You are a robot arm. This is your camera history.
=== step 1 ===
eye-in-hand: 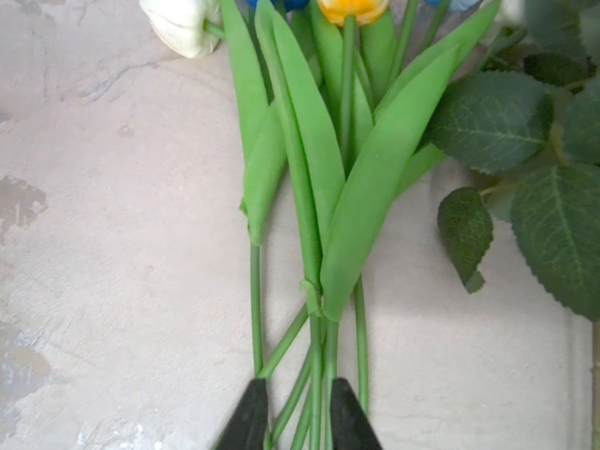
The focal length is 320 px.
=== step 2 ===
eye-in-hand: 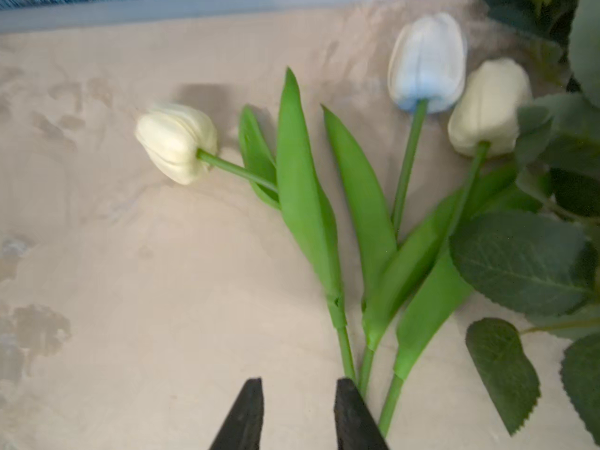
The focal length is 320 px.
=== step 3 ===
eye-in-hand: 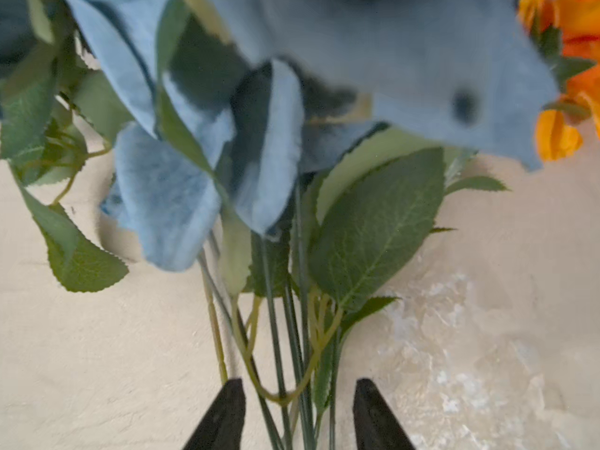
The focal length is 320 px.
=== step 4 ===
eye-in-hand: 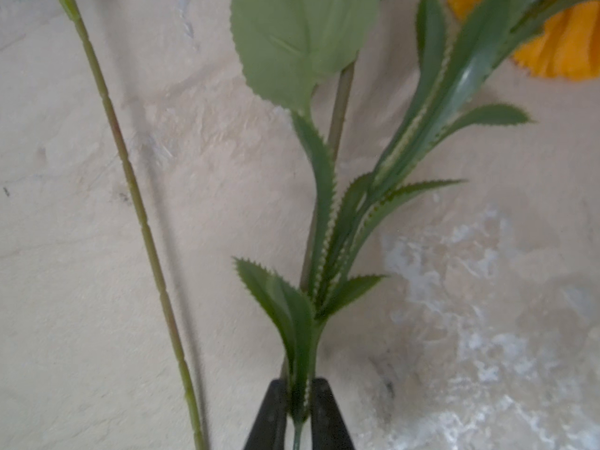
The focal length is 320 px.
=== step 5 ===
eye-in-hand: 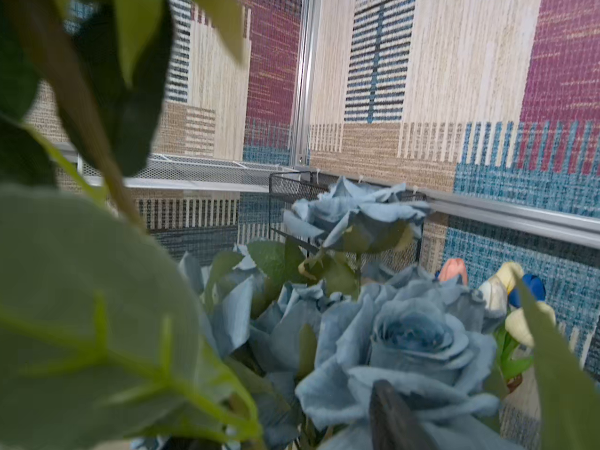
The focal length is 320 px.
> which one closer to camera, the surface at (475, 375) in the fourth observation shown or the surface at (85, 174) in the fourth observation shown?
The surface at (475, 375) in the fourth observation shown and the surface at (85, 174) in the fourth observation shown differ in depth, and the closer of them is the surface at (475, 375) in the fourth observation shown.
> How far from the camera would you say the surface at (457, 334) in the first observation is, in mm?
The range from the camera to the surface at (457, 334) in the first observation is 155 millimetres.
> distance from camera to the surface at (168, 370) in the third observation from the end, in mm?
Relative to the camera, the surface at (168, 370) in the third observation from the end sits at a depth of 154 millimetres.
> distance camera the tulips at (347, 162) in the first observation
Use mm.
The tulips at (347, 162) in the first observation has a depth from the camera of 134 millimetres.
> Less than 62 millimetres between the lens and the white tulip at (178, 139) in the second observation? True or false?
false
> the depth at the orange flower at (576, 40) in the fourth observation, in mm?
The distance between the lens and the orange flower at (576, 40) in the fourth observation is 94 millimetres.
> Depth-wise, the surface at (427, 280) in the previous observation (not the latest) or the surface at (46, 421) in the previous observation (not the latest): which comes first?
Between the surface at (427, 280) in the previous observation (not the latest) and the surface at (46, 421) in the previous observation (not the latest), the lens is nearest to the surface at (427, 280) in the previous observation (not the latest).
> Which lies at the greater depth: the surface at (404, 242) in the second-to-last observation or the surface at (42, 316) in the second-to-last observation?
Of the two, the surface at (404, 242) in the second-to-last observation and the surface at (42, 316) in the second-to-last observation, the farther is the surface at (42, 316) in the second-to-last observation.
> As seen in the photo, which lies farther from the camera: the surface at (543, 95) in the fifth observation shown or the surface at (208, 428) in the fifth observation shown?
Comparing how far the surface at (543, 95) in the fifth observation shown and the surface at (208, 428) in the fifth observation shown are from the camera, the farther is the surface at (543, 95) in the fifth observation shown.
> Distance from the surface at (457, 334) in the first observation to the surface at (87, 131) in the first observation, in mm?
Measured point to point, the surface at (87, 131) in the first observation and the surface at (457, 334) in the first observation are 222 millimetres apart.
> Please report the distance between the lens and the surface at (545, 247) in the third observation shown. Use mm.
In camera coordinates, the surface at (545, 247) in the third observation shown has a depth of 132 millimetres.
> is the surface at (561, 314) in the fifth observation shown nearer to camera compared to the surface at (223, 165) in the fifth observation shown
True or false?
true
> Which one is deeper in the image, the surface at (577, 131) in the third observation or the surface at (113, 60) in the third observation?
Comparing the surface at (113, 60) in the third observation with the surface at (577, 131) in the third observation, the object at greater depth is the surface at (577, 131) in the third observation.
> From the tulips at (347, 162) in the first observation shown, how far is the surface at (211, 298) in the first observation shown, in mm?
distance from the tulips at (347, 162) in the first observation shown to the surface at (211, 298) in the first observation shown is roughly 93 millimetres
